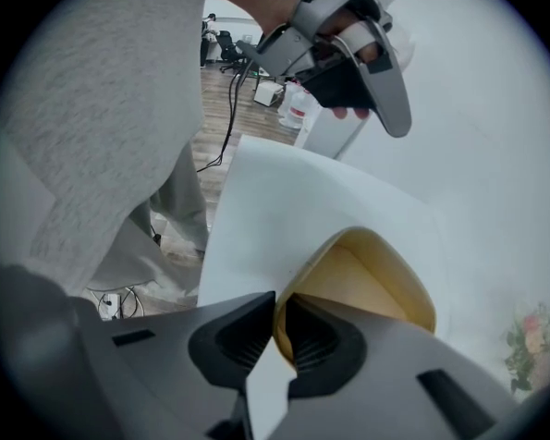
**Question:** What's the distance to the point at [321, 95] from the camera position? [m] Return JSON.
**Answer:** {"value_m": 0.121}

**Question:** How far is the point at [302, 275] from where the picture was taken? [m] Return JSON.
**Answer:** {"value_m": 0.097}

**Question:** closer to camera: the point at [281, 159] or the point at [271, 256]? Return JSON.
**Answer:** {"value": "point at [271, 256]"}

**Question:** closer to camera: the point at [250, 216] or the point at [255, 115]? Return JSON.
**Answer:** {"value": "point at [250, 216]"}

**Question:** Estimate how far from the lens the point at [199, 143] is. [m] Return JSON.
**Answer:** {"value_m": 1.166}

